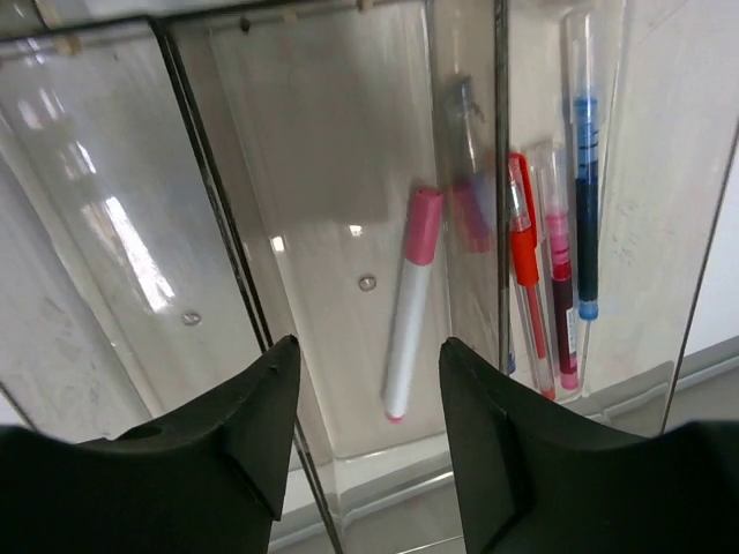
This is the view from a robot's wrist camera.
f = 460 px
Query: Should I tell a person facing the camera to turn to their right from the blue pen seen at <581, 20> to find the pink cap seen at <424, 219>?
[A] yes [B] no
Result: [A]
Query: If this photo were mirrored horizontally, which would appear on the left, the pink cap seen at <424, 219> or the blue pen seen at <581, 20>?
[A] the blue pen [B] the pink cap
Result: [A]
